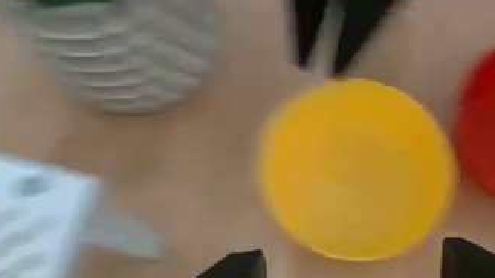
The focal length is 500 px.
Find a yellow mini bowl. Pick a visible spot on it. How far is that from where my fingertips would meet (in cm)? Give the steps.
Where the fingertips would meet: at (349, 256), depth ≈ 11.0 cm
Yellow mini bowl: at (355, 150), depth ≈ 31.4 cm
Forward = object depth − fingertip depth = 31.4 − 11.0 = 20.4 cm
Right of the fingertips ≈ 2.3 cm
Down from the fingertips ≈ -3.1 cm
Total distance = √(forward² + right² + down²) = √(20.4² + 2.3² + (-3.1)²) = 20.8 cm
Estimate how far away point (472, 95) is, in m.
0.356
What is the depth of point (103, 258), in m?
0.326
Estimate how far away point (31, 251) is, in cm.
19.3
